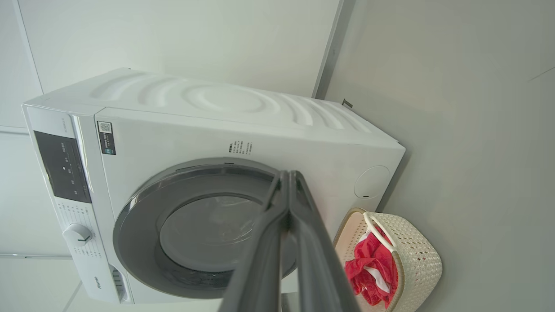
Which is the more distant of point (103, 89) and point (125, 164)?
point (103, 89)
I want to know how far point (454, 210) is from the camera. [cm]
44.4 centimetres
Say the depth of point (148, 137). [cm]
39.2 centimetres
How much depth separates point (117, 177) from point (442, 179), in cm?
7.4 centimetres
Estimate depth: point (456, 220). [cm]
43.2 centimetres
